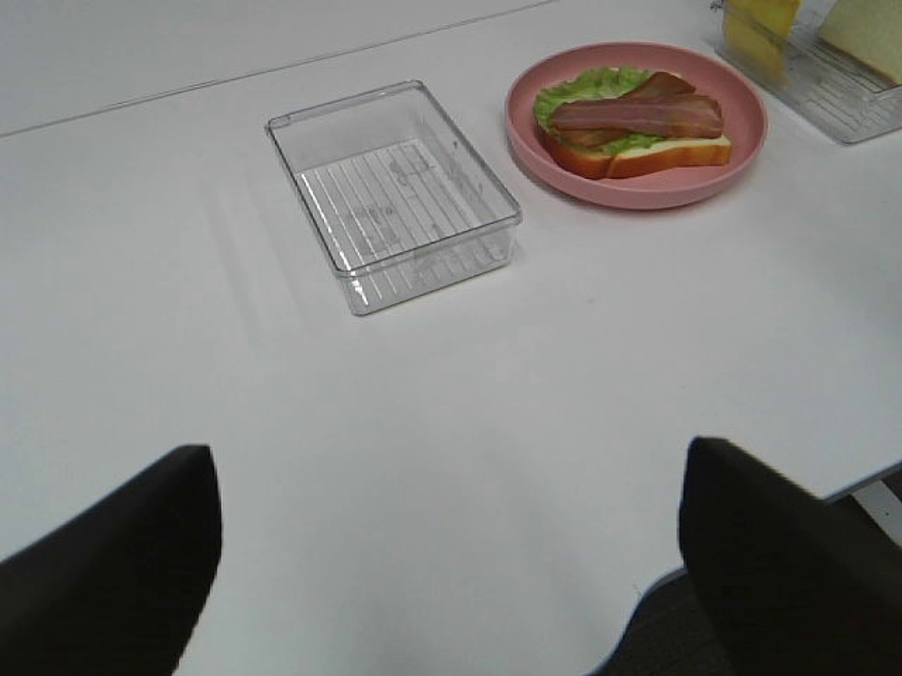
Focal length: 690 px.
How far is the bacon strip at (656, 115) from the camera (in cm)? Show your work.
Real span ≈ 13.3 cm
Edge pixels: (551, 115), (720, 115)
Apparent span = 720 − 551 = 169 px
Depth = focal length × real span / apparent span = 690 × 13.3 / 169 = 54.3 cm
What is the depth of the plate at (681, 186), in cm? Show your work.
Real span ≈ 20.4 cm
Edge pixels: (506, 126), (765, 126)
Apparent span = 765 − 506 = 259 px
Depth = focal length × real span / apparent span = 690 × 20.4 / 259 = 54.3 cm
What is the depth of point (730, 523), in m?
0.10
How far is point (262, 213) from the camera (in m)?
0.55
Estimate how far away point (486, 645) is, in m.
0.34
